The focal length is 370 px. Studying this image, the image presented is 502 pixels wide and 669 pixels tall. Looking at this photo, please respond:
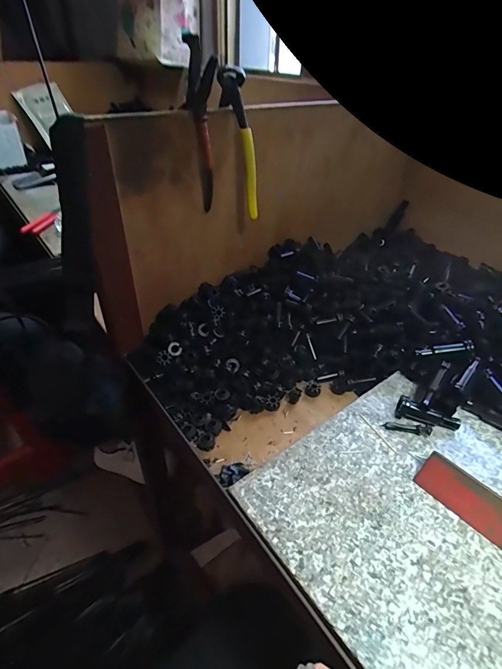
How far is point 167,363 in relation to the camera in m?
0.479

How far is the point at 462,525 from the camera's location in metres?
0.333

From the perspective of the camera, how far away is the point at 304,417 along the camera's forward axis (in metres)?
0.460

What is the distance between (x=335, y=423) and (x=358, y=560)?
0.143 meters

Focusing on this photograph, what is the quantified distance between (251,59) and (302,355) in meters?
1.277

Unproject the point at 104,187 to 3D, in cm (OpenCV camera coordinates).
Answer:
(-15.1, -15.2, 38.1)

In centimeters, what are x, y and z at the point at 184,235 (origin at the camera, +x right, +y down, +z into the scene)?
(-8.7, -13.0, 48.2)

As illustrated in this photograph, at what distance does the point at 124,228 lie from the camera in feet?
1.363

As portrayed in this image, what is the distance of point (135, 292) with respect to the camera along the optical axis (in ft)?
1.579

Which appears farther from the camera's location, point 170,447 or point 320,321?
point 170,447

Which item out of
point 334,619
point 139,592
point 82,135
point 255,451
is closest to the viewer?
point 334,619

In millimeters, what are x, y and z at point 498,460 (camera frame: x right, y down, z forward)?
(262, 133, 392)

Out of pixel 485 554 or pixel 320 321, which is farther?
pixel 320 321

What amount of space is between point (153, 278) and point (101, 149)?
168mm

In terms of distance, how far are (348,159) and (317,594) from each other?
0.617 m

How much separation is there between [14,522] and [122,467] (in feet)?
1.398

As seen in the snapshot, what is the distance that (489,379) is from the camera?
43.3cm

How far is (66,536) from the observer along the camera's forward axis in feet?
3.541

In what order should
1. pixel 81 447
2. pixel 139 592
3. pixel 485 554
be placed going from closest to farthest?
pixel 485 554
pixel 139 592
pixel 81 447

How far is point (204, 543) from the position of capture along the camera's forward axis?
0.906 m

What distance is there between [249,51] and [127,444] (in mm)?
1361

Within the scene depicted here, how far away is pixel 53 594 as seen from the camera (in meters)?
0.963

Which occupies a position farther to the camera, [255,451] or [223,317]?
[223,317]
